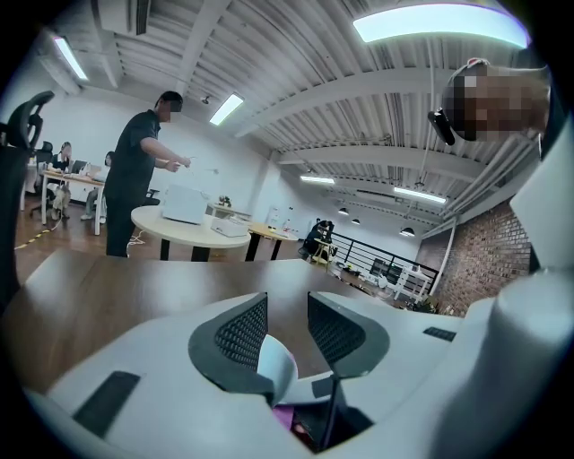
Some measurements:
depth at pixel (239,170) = 3535 millimeters
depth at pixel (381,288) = 2960 millimeters
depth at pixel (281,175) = 4339 millimeters
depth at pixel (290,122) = 2426 millimeters
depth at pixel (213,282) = 382 millimeters
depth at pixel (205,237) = 753 millimeters
